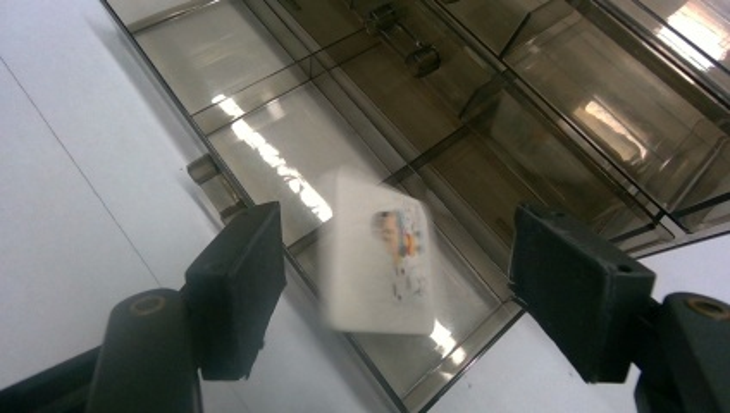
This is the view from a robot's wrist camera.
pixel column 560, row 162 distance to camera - 133 mm
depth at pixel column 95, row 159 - 163 mm
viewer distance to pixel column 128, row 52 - 185 mm
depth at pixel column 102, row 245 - 150 mm
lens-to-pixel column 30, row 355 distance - 133 mm
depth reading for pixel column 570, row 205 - 142 mm
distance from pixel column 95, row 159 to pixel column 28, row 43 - 73 mm
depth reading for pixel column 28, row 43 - 178 mm
